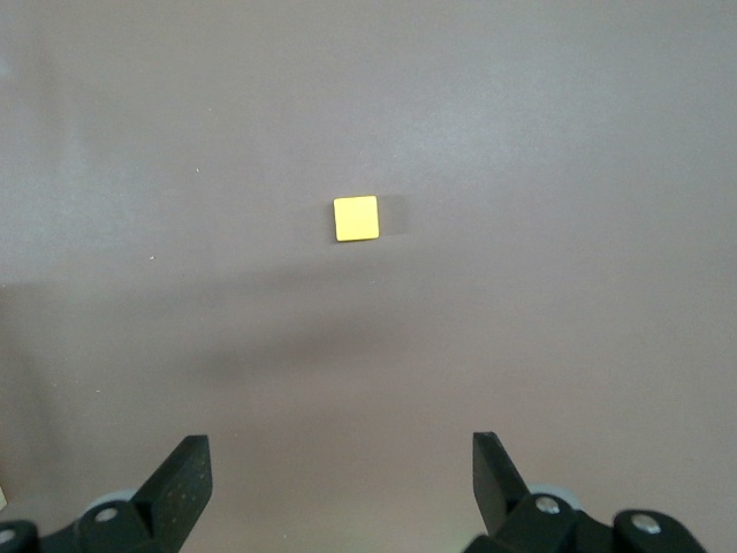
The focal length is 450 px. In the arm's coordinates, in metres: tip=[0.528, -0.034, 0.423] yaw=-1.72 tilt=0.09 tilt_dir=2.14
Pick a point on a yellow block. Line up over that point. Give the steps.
Yellow block: at (357, 213)
Going straight down, the gripper lands at: (381, 266)
Error right in the picture ≈ -0.028 m
Error up in the picture ≈ 0.071 m
Picture right, in the arm's axes = (cos(yaw), sin(yaw)) = (cos(-1.72), sin(-1.72)) = (-0.149, -0.989)
Picture up, in the arm's axes = (-sin(yaw), cos(yaw)) = (0.989, -0.149)
Move = error right * picture right + error up * picture up = -0.028 * (-0.149, -0.989) + 0.071 * (0.989, -0.149) = (0.074, 0.017) m
New position = tip + move = (0.528, -0.034) + (0.074, 0.017) = (0.602, -0.017) m
Distance to move = sqrt(0.074^2 + 0.017^2) = 0.076 m
Already lined up (within 0.02 m)? 0.076 >= 0.02, so no
